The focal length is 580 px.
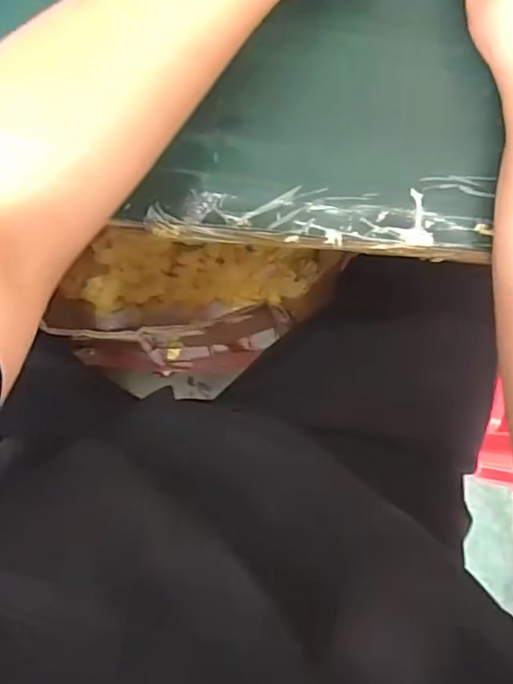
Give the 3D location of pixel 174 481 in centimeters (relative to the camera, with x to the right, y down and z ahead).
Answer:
(-4.2, 7.1, 32.2)

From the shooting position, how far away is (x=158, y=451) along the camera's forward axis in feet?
1.156

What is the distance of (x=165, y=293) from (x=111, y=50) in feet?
1.782

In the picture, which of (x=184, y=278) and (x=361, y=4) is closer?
(x=361, y=4)

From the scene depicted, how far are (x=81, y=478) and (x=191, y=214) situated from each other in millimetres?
184

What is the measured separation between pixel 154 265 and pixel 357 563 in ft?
1.917

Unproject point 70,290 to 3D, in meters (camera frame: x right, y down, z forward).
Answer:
(-0.250, -0.074, 0.803)

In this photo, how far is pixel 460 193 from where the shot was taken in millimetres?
390

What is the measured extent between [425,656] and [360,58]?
0.363 metres

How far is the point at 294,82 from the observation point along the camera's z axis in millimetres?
398

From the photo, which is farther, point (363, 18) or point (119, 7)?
point (363, 18)

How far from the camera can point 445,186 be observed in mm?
390

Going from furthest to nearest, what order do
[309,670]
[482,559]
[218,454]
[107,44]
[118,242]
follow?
1. [118,242]
2. [482,559]
3. [218,454]
4. [107,44]
5. [309,670]

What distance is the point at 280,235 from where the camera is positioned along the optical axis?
1.265 ft

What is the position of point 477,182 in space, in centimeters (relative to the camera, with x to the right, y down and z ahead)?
(15.5, -11.2, 38.7)

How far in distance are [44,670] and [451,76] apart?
15.98 inches

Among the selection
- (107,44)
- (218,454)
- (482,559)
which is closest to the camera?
(107,44)

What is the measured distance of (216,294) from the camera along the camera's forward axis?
33.45 inches

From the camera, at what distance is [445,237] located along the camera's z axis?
38.7cm

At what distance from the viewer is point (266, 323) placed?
63.5 cm

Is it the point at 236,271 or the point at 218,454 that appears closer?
the point at 218,454

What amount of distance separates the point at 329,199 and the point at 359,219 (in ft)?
0.081

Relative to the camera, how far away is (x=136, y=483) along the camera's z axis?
0.306m
